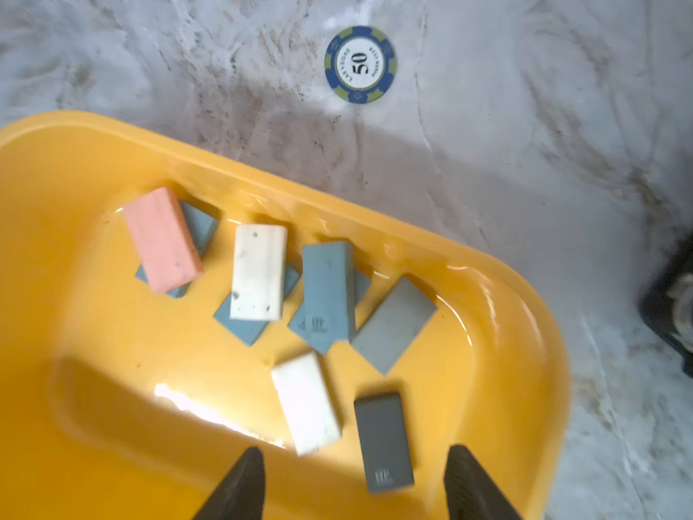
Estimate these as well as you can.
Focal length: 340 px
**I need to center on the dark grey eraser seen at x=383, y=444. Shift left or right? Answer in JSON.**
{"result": "right"}

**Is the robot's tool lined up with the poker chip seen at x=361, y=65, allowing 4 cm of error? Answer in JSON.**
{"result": false}

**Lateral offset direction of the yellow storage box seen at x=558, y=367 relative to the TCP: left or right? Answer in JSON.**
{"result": "right"}

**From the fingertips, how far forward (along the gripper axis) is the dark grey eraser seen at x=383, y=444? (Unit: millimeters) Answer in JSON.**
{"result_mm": 60}

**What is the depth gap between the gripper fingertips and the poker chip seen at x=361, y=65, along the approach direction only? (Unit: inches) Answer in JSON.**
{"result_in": 6.2}

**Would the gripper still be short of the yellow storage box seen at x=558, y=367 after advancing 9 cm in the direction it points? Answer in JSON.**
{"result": false}

